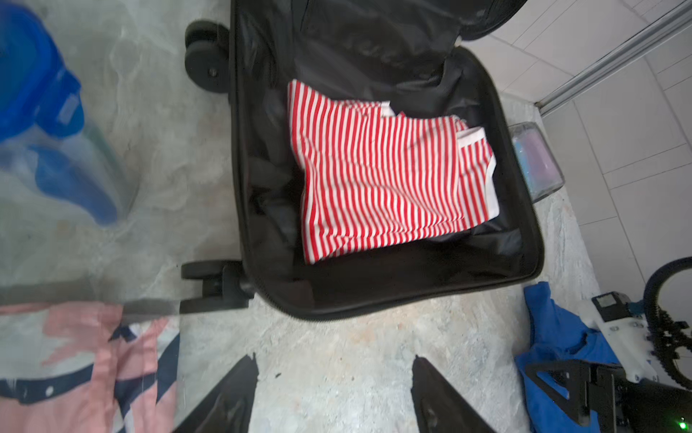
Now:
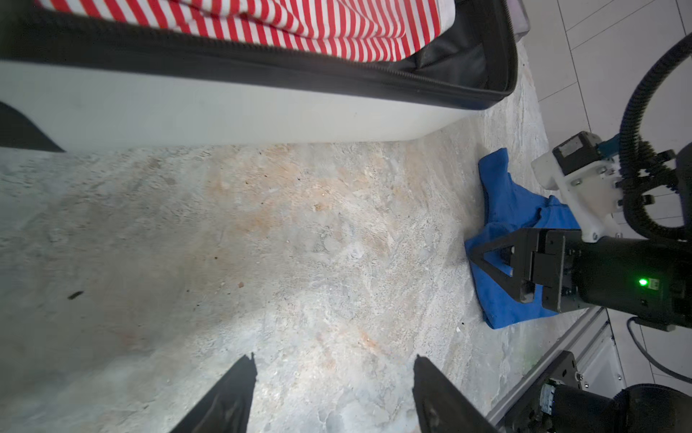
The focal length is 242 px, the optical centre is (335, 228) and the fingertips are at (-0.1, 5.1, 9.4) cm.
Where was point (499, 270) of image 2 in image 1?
[556, 391]
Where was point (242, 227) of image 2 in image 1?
[355, 339]
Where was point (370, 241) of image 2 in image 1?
[433, 353]
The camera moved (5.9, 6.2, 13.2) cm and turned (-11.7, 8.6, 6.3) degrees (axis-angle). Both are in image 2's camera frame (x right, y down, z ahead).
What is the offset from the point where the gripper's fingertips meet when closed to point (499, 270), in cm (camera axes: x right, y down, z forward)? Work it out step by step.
Same point in image 1: (556, 391)
Lens distortion: small, but non-square pixels can throw off triangulation
Depth by eye ≈ 26.3 cm
Right of the camera ≈ 17.9 cm
Down from the camera ≈ 4.2 cm
From the fingertips = (right, down, depth) − fingertips = (17.9, 4.2, 26.3) − (-0.1, 5.1, 9.4) = (18.0, -0.9, 16.9) cm
Is that point where the fingertips would close? no
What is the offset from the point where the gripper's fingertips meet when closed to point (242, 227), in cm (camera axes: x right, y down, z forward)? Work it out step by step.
Same point in image 1: (355, 339)
Lens distortion: small
With the camera's turn undone = (355, 339) rotated by (11.7, -8.6, -6.3) degrees = (327, 283)
Parallax in x = 327 − 242 = 85 px
Pixels from centre = 327 − 335 = -8 px
Depth = (focal length × move right − pixels from centre × move ahead) ÷ parallax = (242 × 5.9 − (-8) × 13.2) ÷ 85 = (1427.8 − (-105.6)) ÷ 85 = 1533.4 ÷ 85 = 18.0 cm
Right of the camera = (x − centre x) × depth ÷ focal length = (242 − 335) × 18.0 ÷ 242 = -6.9 cm
Down from the camera = (y − centre y) × depth ÷ focal length = (227 − 228) × 18.0 ÷ 242 = -0.1 cm
From the fingertips = (right, down, depth) − fingertips = (-6.9, -0.1, 18.0) − (-0.1, 5.1, 9.4) = (-6.8, -5.2, 8.6) cm
Is that point where the fingertips would close? no
